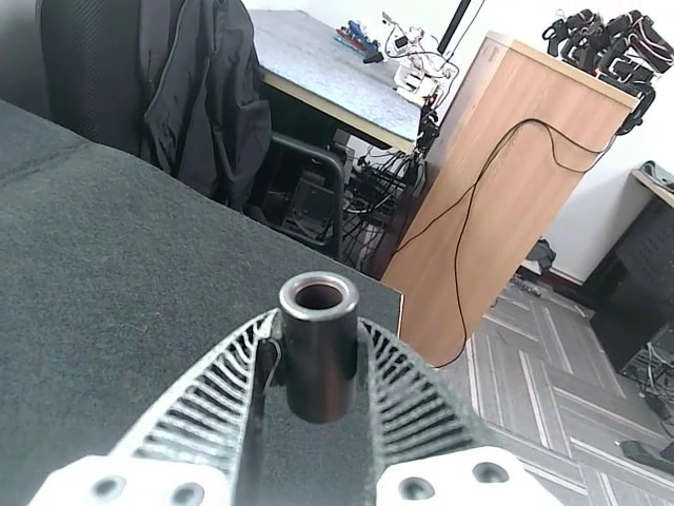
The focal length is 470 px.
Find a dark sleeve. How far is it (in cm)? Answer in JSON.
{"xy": [318, 349], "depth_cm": 11.5}
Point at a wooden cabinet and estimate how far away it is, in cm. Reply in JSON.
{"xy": [506, 178], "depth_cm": 136.2}
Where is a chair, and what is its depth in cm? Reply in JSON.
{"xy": [90, 79], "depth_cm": 59.3}
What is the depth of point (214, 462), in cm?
8.2
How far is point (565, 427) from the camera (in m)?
1.847
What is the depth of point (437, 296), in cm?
163.2
